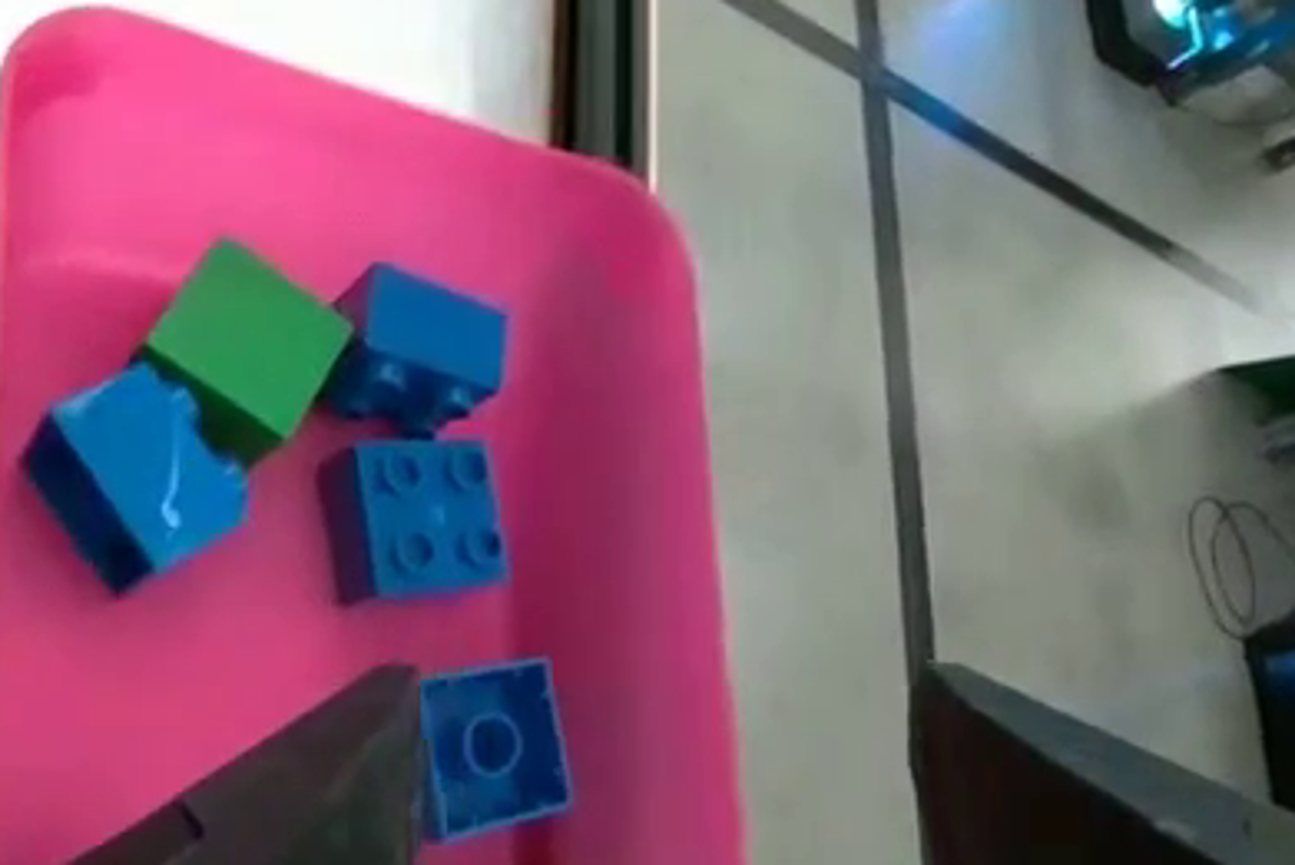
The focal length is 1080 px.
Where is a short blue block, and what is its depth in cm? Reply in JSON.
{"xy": [491, 717], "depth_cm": 21.7}
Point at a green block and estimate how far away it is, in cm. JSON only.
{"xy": [246, 339], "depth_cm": 19.7}
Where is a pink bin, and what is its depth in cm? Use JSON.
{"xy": [173, 140], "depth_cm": 18.0}
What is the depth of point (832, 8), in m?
1.93
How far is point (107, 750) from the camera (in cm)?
20.0
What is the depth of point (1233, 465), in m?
2.47
